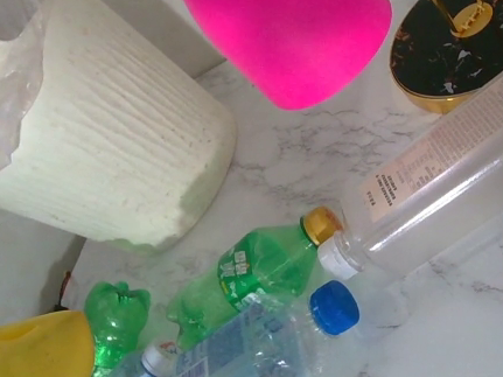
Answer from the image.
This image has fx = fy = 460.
If the robot picked up the blue cap seen at (x=335, y=308), which horizontal direction would it need to carry it to reach the crushed green bottle seen at (x=117, y=315)?
Left

Is the blue cap seen at (x=335, y=308) a place that the crushed green bottle seen at (x=117, y=315) reaches by moving closer to the camera or farther from the camera?
Closer

